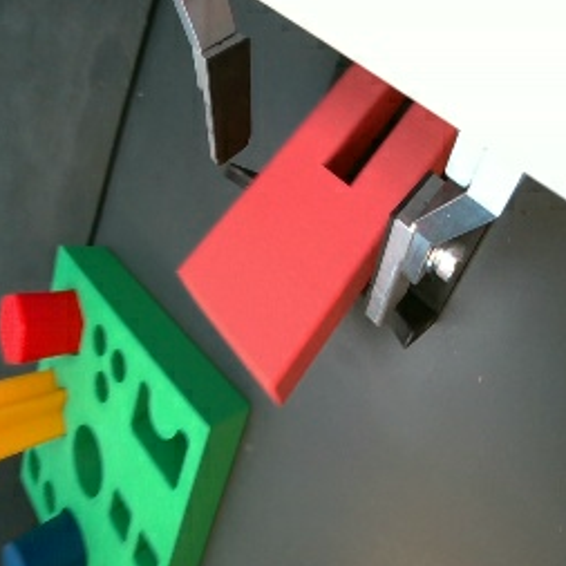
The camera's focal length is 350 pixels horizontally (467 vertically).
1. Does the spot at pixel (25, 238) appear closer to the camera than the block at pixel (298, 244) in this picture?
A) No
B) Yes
A
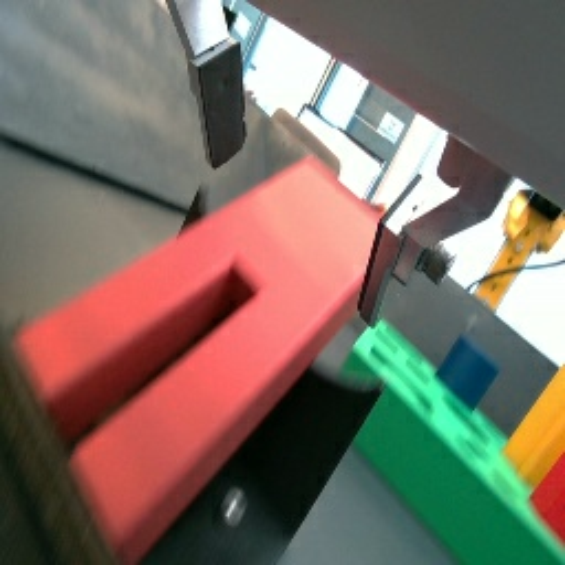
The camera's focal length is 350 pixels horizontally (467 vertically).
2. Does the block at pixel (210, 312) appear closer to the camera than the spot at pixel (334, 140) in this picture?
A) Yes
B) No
A
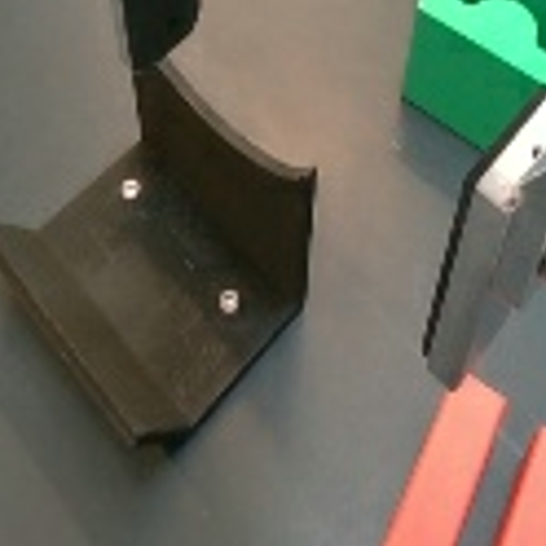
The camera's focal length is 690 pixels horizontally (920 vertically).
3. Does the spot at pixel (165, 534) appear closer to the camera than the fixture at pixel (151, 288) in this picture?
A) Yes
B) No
A
